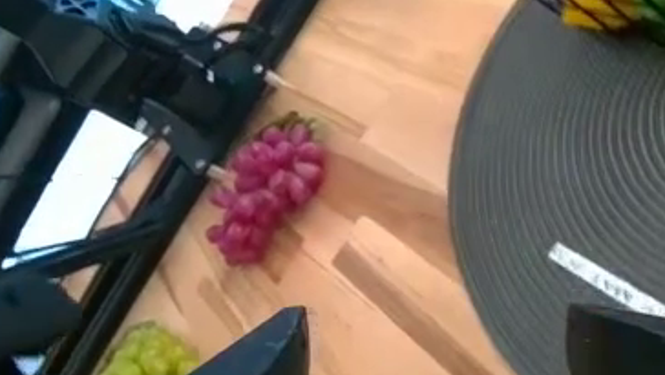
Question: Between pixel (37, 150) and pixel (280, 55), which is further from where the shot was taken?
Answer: pixel (37, 150)

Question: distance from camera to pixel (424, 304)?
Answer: 14.3 inches

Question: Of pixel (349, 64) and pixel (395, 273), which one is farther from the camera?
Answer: pixel (349, 64)

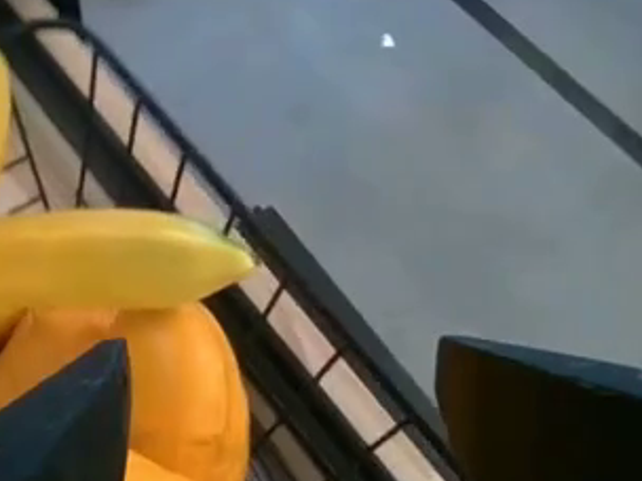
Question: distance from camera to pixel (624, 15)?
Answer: 75.0 inches

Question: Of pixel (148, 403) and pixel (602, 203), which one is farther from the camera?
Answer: pixel (602, 203)

